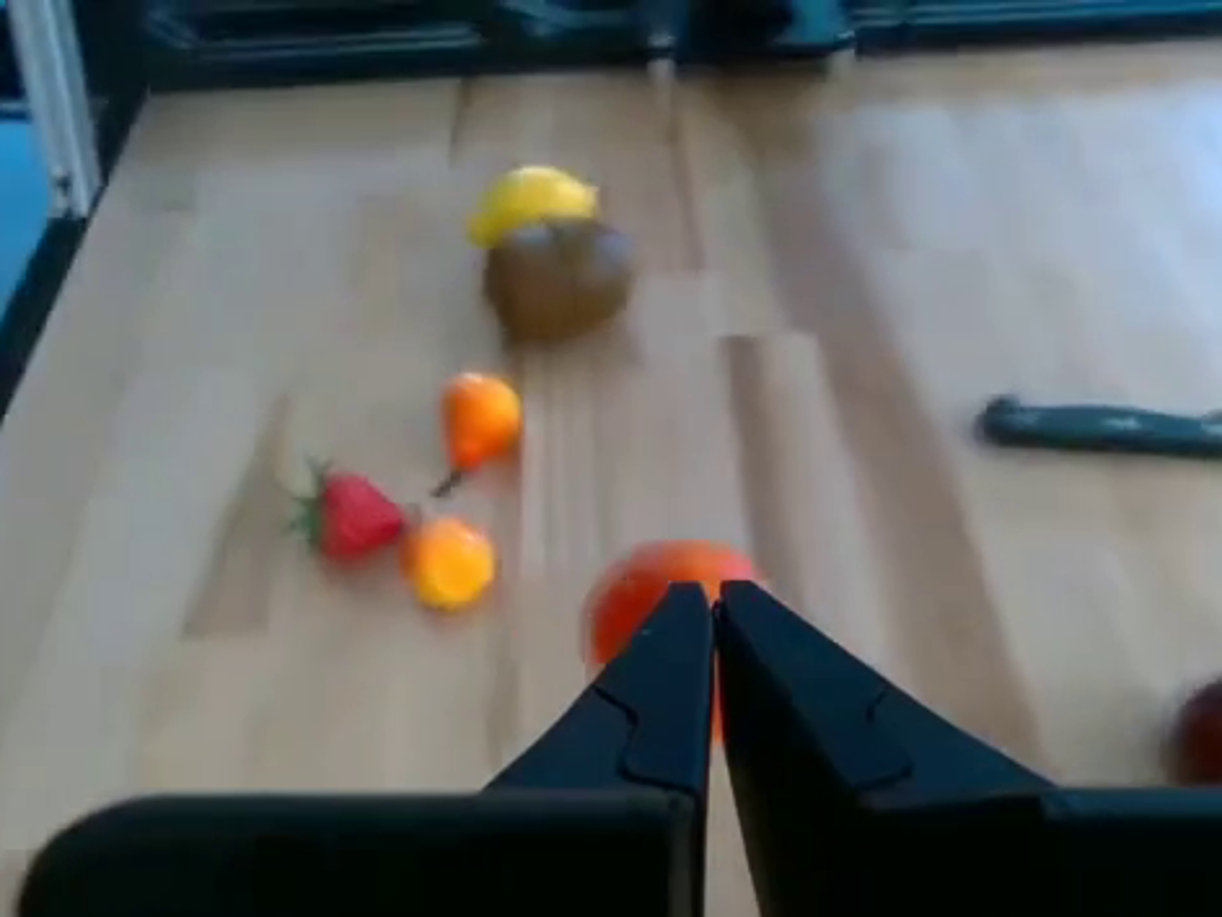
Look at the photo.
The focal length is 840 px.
(1) Before the grasp: does the orange fruit near [446, 547] fit within a 5 centimeters grip aperture?
Solution: Yes.
(2) the yellow fruit near [537, 192] or the orange fruit near [446, 547] nearer to camera
Answer in a sentence.
Solution: I'd say the orange fruit.
(3) Estimate the real-world distance between the orange fruit near [446, 547] and the yellow fruit near [537, 192]. Tell me briefly.
Solution: Roughly 17.7 centimeters in a straight line.
